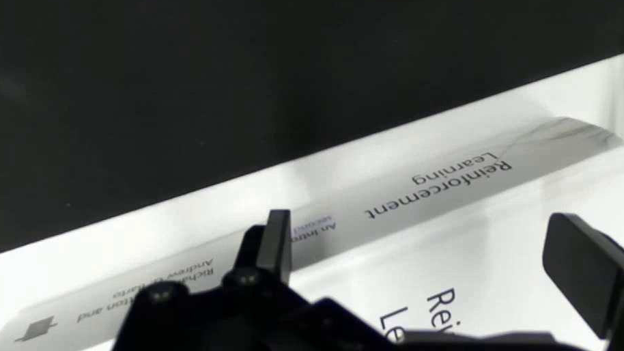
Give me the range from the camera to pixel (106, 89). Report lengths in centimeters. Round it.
I'd say 16 centimeters.
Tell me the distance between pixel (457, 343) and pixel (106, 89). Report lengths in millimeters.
My estimate is 135 millimeters.
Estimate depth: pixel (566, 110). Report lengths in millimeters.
Around 207 millimeters.
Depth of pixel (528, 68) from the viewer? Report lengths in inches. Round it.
Depth: 8 inches.
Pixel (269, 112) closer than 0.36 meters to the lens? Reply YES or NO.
YES.
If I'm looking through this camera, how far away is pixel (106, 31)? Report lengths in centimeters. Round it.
Somewhere near 15 centimeters.
